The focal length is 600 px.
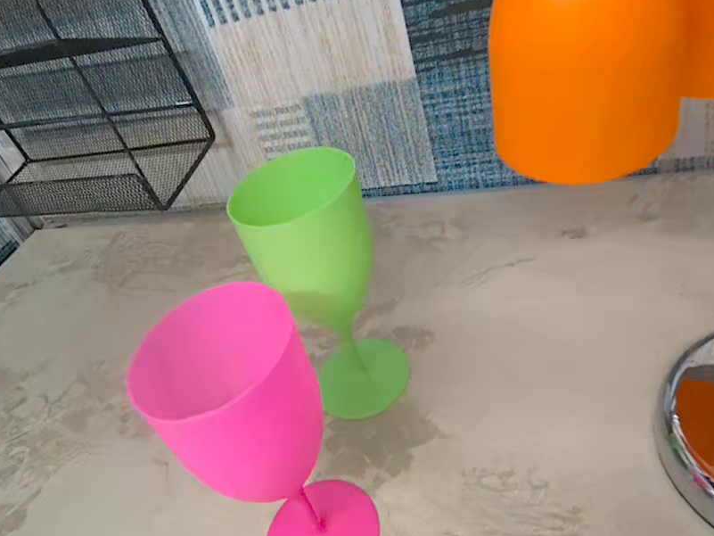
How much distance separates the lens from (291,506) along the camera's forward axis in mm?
400

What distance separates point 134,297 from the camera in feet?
2.130

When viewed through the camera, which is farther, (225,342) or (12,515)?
(12,515)

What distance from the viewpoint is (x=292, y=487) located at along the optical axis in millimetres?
302

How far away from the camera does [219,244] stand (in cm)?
67.5

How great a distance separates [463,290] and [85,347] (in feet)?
1.268

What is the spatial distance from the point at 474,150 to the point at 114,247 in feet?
1.474

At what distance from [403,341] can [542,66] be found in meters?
0.284

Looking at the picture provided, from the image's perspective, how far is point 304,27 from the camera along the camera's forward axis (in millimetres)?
599

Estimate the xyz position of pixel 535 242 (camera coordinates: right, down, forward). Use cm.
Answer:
(15.4, -2.0, 52.8)

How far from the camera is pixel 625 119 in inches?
9.42

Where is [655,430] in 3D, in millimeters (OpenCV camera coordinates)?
(182, 93, 371)

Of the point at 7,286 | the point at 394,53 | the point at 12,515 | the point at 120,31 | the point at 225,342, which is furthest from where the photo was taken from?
the point at 7,286

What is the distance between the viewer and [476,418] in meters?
0.413

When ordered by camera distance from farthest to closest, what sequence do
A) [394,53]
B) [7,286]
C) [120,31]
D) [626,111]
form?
[7,286], [120,31], [394,53], [626,111]

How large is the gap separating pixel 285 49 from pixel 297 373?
43.1 cm

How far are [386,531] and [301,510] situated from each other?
0.200 ft

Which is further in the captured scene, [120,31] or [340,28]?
[120,31]

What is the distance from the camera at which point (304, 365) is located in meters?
0.284

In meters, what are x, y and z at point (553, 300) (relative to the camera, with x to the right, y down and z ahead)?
(0.152, 0.024, 0.473)

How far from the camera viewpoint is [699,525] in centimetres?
32.4

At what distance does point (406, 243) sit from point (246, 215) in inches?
8.83
